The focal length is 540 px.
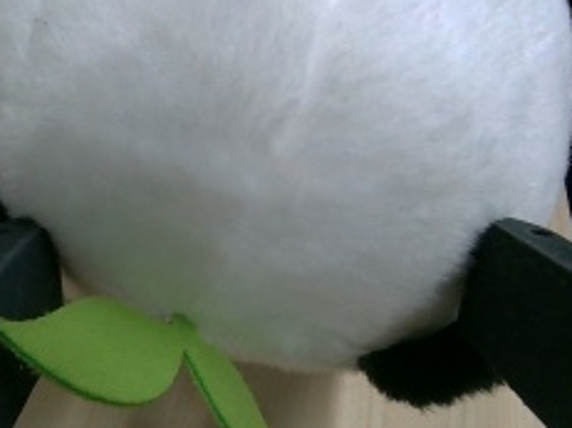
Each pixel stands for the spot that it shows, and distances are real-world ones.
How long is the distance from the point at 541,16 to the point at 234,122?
0.054 m

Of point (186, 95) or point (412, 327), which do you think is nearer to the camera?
point (186, 95)

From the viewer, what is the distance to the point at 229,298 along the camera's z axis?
0.080 metres

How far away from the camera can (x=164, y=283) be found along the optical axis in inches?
3.17

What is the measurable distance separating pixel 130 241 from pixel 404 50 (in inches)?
1.83

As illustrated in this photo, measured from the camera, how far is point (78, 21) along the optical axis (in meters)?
0.068

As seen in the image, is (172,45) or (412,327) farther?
(412,327)

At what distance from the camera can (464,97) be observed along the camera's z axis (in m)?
0.079

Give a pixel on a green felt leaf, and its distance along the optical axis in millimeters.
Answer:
[142,359], 69 millimeters

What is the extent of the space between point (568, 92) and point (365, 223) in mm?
48

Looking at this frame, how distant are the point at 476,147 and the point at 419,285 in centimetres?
2.2

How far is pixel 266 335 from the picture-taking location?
0.085 meters

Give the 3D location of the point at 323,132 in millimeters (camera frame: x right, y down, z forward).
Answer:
(5, -11, 71)

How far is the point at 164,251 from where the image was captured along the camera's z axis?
0.077 metres

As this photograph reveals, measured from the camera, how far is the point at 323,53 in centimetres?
6.9

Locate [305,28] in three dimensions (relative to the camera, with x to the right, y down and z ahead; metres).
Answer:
(0.002, -0.024, 0.069)

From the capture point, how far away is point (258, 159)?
2.76 inches
